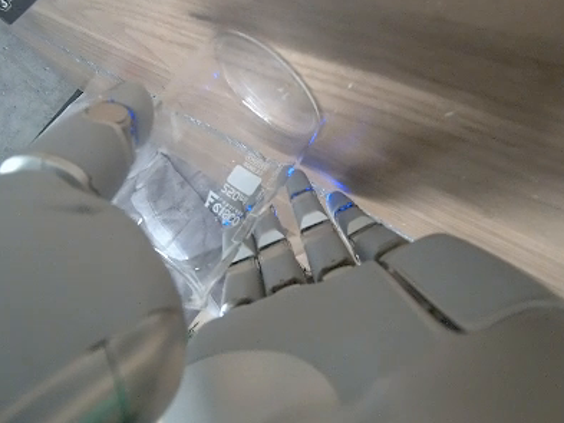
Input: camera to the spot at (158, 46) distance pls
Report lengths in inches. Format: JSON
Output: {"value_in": 8.3}
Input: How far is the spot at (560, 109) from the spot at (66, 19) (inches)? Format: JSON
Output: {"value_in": 15.1}
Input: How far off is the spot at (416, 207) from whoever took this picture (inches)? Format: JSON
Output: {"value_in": 6.5}
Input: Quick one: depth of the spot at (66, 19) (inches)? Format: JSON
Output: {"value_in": 12.0}
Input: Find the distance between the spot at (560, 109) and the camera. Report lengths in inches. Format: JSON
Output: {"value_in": 3.0}
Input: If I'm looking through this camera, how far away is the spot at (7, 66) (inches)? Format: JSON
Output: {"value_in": 30.7}
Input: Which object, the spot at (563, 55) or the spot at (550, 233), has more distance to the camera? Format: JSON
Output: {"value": "spot at (550, 233)"}
